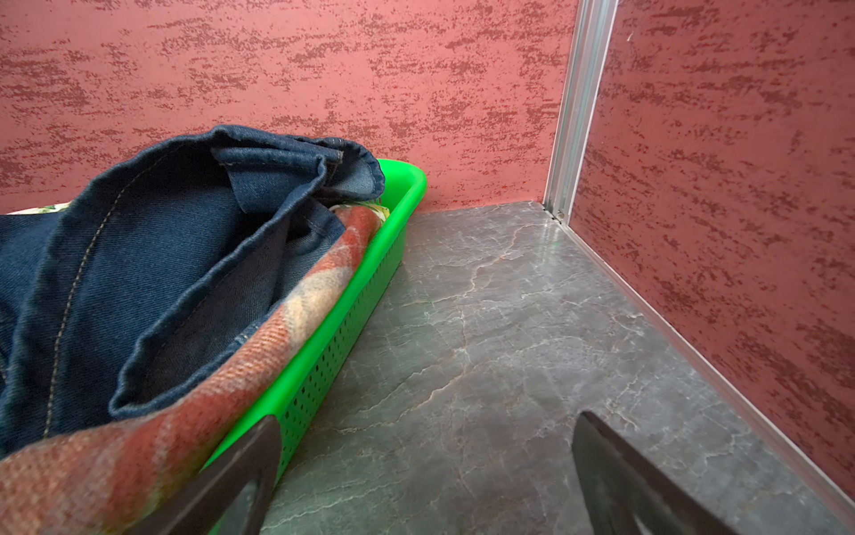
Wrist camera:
> A vertical line starts at the photo's centre and slides sideways. To reach a side edge without ever crossing the plaid skirt near (116,462), which way should it slide, left or right?
Right.
> Suppose a radar at the camera lens pinged once. Would the echo off the denim skirt near (138,259) arrive before the echo off the plaid skirt near (116,462)?
No.
> If the denim skirt near (138,259) were removed, would the number of items to the left of the gripper, from the camera's view, go down?
Yes.
> To push the denim skirt near (138,259) off the nearer of the photo's left and right edges, which side of it do I poke, right or left?
Right.
